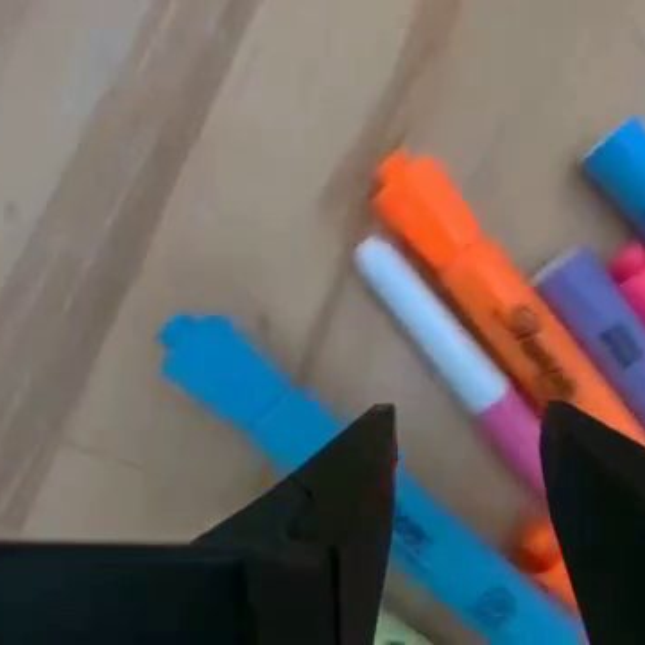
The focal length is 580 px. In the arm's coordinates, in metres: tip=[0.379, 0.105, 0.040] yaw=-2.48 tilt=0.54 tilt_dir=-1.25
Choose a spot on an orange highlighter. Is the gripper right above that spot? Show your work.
Orange highlighter: pixel (486, 294)
Spot straight below the gripper: (420, 418)
Error right in the picture ≈ 0.012 m
Error up in the picture ≈ 0.029 m
Picture right, in the arm's axes = (cos(yaw), sin(yaw)) = (cos(-2.48), sin(-2.48)) = (-0.789, -0.614)
Picture up, in the arm's axes = (-sin(yaw), cos(yaw)) = (0.614, -0.789)
Move = error right × picture right + error up × picture up = 0.012 × (-0.789, -0.614) + 0.029 × (0.614, -0.789) = (0.008, -0.030) m
New position = tip + move = (0.379, 0.105) + (0.008, -0.030) = (0.387, 0.075) m
Length of the move = √(0.008² + (-0.030)²) = 0.031 m
Lined up (within 0.02 m)? 0.031 ≥ 0.02, so no
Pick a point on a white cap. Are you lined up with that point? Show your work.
White cap: pixel (432, 332)
Spot straight below the gripper: (420, 418)
Error right in the picture ≈ 0.000 m
Error up in the picture ≈ 0.019 m
Picture right, in the arm's axes = (cos(yaw), sin(yaw)) = (cos(-2.48), sin(-2.48)) = (-0.789, -0.614)
Picture up, in the arm's axes = (-sin(yaw), cos(yaw)) = (0.614, -0.789)
Move = error right × picture right + error up × picture up = 0.000 × (-0.789, -0.614) + 0.019 × (0.614, -0.789) = (0.012, -0.015) m
New position = tip + move = (0.379, 0.105) + (0.012, -0.015) = (0.391, 0.090) m
Length of the move = √(0.012² + (-0.015)²) = 0.019 m
Lined up (within 0.02 m)? 0.019 < 0.02, so yes
